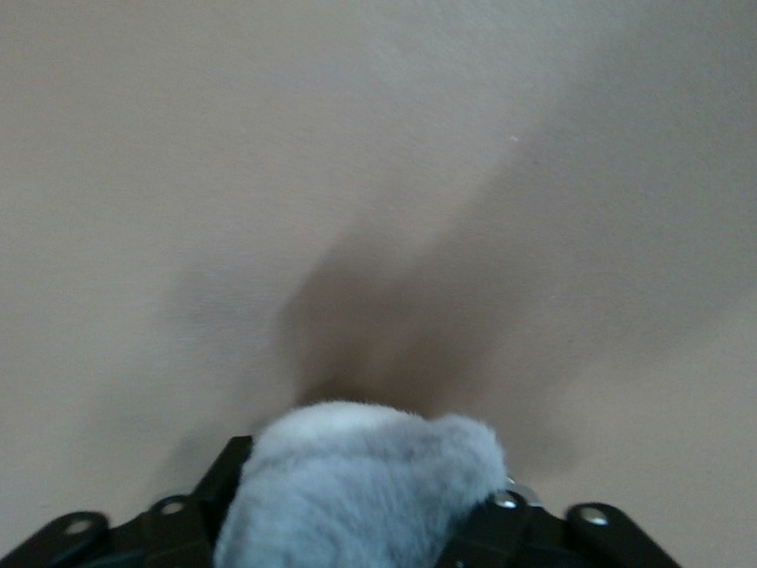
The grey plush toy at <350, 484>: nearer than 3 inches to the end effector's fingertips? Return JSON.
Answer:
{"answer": true}
